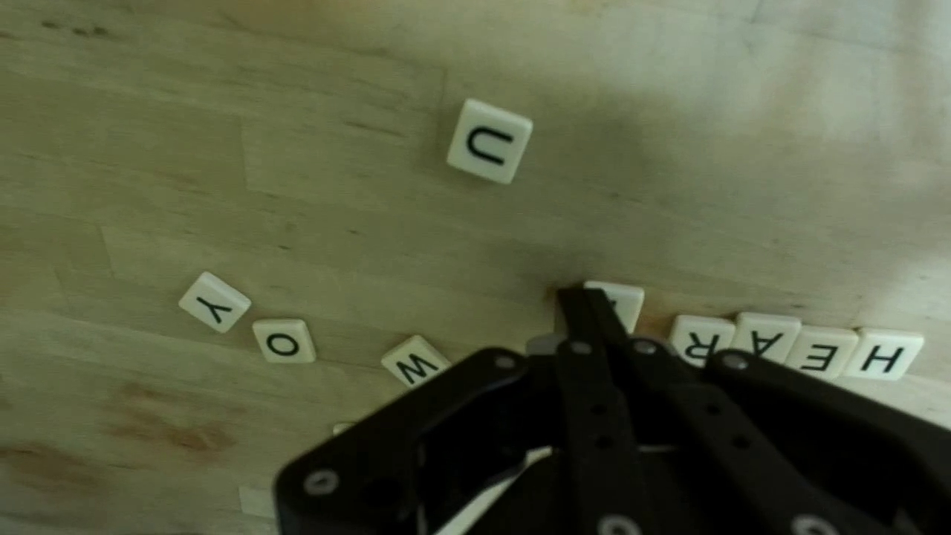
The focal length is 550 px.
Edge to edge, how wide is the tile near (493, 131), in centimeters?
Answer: The tile near (493, 131) is roughly 1.9 centimeters across.
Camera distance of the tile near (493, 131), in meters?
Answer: From the lens, the tile near (493, 131) is about 0.142 meters away.
